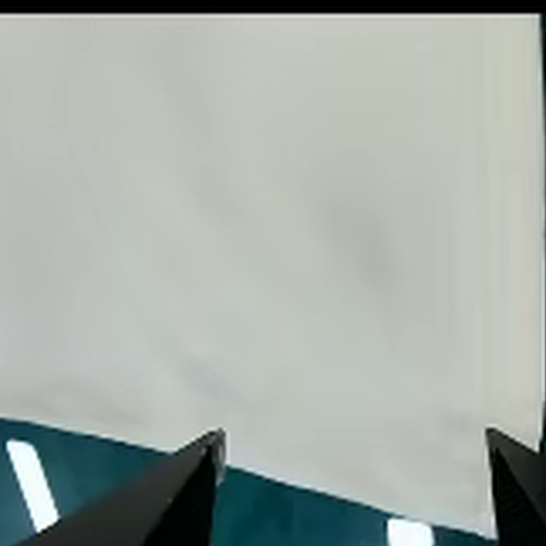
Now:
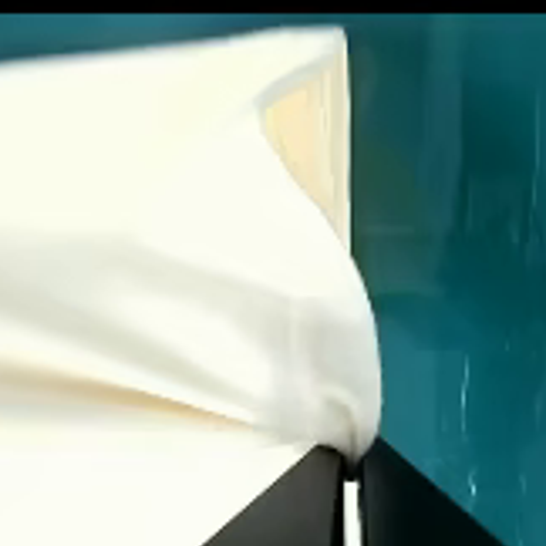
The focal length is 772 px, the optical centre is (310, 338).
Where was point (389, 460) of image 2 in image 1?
on the gripper
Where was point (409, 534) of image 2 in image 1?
on the gripper
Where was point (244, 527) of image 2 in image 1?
on the gripper
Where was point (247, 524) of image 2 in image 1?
on the gripper
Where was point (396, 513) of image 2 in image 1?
on the gripper
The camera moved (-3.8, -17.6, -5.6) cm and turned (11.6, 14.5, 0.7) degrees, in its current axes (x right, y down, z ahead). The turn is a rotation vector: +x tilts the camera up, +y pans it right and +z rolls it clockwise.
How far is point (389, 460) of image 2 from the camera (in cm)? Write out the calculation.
Match in image 1: it moves with the camera, so can't triangulate
Estimated depth ≈ 14.9 cm
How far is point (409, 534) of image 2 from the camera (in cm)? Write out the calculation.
Match in image 1: it moves with the camera, so can't triangulate
Estimated depth ≈ 11.7 cm
